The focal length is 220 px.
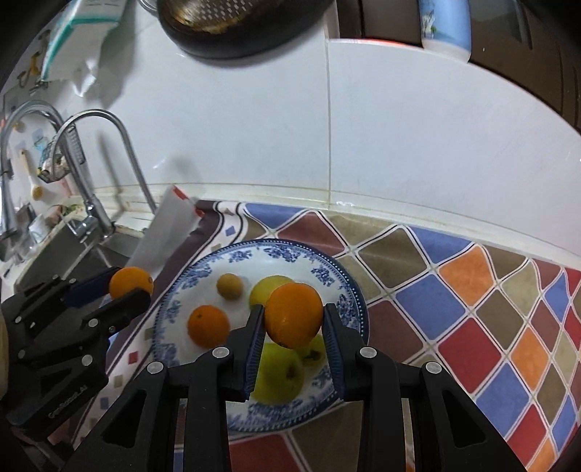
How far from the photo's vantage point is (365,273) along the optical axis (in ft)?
0.828

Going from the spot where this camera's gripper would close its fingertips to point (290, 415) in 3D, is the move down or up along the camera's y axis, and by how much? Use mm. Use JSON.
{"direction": "down", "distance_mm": 91}

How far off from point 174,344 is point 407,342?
0.758 ft

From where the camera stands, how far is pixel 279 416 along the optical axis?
13.8 cm

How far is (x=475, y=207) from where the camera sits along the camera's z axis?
210 millimetres

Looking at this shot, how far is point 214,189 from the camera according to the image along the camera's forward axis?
1.084 ft

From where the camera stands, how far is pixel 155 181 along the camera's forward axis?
36.3 centimetres

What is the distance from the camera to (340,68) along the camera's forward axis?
0.549ft

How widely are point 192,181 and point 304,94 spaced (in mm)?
234

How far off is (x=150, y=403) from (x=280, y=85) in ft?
0.906

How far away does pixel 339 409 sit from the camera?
14.7cm

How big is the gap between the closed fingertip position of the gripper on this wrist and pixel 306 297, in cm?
2.4

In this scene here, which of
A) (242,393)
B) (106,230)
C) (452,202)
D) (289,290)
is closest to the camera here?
(242,393)

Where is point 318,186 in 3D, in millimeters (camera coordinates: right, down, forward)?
(32, -80, 276)

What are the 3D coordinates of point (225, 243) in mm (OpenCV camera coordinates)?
(-97, -8, 308)

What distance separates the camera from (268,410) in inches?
5.66

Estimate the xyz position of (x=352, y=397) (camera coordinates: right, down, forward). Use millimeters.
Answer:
(20, 52, 64)

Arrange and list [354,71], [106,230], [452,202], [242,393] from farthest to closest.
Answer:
[106,230]
[452,202]
[354,71]
[242,393]

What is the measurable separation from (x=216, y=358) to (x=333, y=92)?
24.5cm

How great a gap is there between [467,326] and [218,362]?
24.9 centimetres

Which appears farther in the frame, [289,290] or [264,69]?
[264,69]

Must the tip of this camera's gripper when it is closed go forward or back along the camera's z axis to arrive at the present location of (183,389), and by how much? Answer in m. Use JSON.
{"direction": "back", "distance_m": 0.068}

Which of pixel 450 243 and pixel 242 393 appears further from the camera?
pixel 450 243

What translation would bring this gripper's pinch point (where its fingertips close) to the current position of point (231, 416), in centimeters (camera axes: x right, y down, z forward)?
(-5.1, 9.7, 0.9)

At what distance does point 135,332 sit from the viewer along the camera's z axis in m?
0.206

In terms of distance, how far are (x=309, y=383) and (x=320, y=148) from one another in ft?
0.792

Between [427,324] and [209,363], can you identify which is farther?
[427,324]
